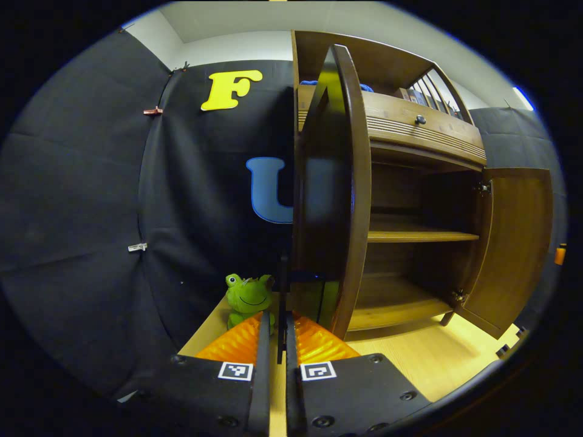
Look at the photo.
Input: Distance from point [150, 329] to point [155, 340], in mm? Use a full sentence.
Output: From point [155, 340] to point [150, 329] it is 97mm.
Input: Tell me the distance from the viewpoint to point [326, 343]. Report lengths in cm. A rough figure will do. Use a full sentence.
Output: The depth of point [326, 343] is 8cm.
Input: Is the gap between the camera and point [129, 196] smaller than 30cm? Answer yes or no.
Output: no
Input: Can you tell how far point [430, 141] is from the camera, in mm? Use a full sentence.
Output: The camera sees point [430, 141] at a depth of 346mm.
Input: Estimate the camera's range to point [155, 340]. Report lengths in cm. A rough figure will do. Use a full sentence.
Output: The distance between the lens and point [155, 340] is 64cm.
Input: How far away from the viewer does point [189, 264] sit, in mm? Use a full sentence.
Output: The distance from the camera to point [189, 264] is 829mm.
